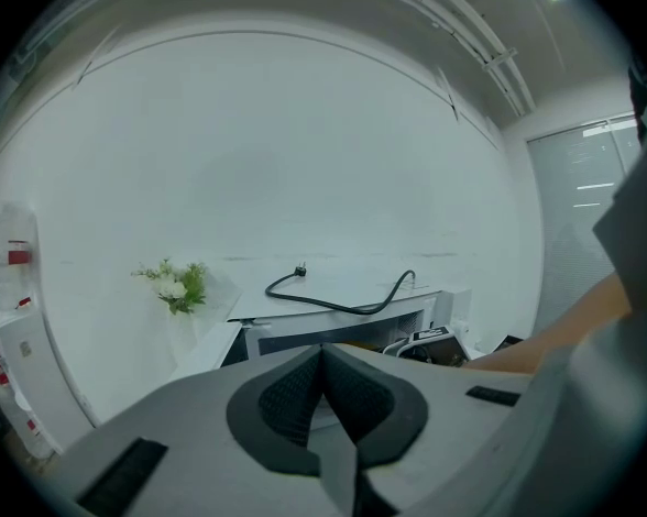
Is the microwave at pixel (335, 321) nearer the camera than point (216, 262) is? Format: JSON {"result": true}
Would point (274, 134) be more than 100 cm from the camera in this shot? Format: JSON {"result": false}
